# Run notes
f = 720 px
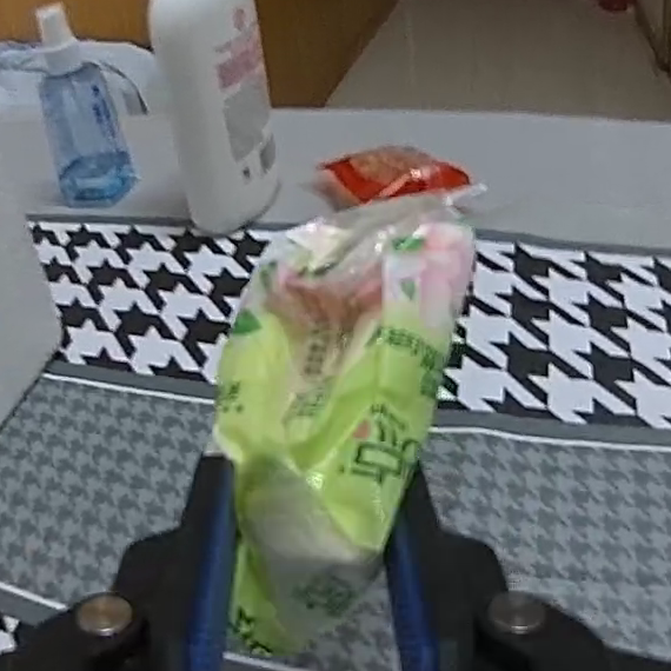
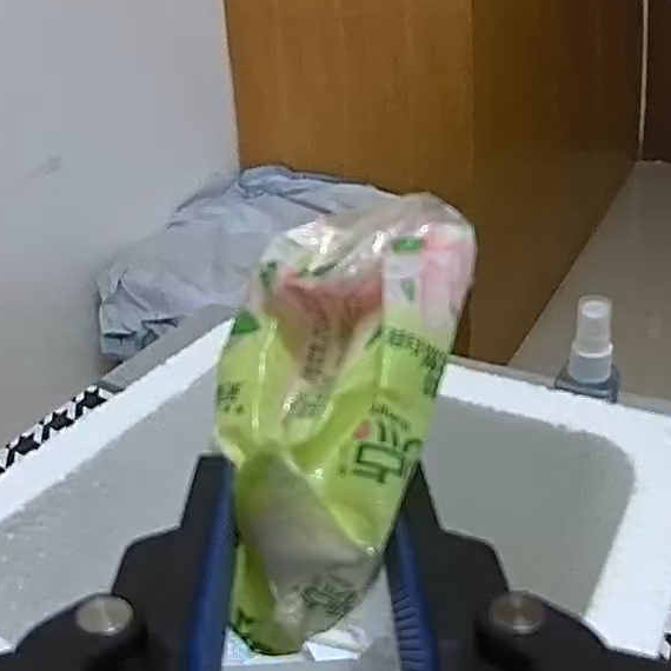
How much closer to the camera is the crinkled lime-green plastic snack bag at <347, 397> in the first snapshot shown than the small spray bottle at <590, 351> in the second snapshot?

23.1 cm.

